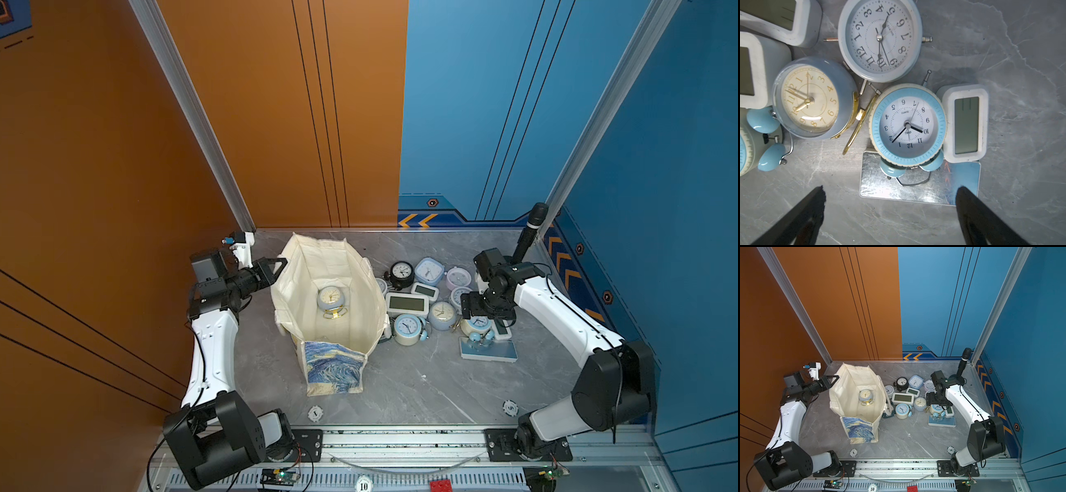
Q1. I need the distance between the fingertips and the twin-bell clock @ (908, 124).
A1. 0.070 meters in a straight line.

